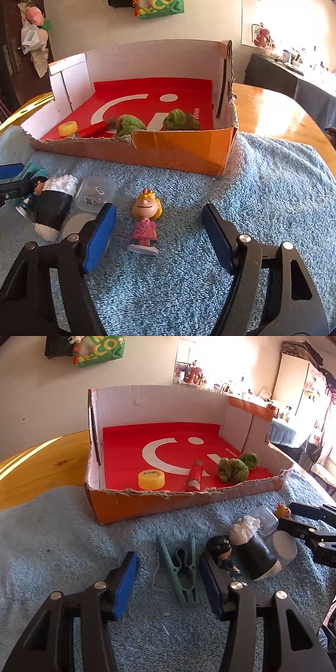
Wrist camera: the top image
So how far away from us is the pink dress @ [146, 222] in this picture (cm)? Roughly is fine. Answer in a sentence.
The pink dress @ [146, 222] has a depth from the camera of 11 centimeters.
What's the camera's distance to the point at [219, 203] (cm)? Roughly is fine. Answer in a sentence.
The z-distance from the camera to the point at [219, 203] is 12 centimeters.
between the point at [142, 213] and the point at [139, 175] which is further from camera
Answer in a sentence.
Between the point at [139, 175] and the point at [142, 213], the one that lies farther from the camera is the point at [139, 175].
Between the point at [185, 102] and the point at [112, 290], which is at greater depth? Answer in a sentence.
From the camera's viewpoint, the farther of the point at [185, 102] and the point at [112, 290] is the point at [185, 102].
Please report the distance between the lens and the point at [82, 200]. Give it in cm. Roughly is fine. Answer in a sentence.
The distance from the camera to the point at [82, 200] is 13 centimeters.
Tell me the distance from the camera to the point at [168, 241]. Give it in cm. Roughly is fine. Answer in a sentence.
In camera coordinates, the point at [168, 241] has a depth of 11 centimeters.
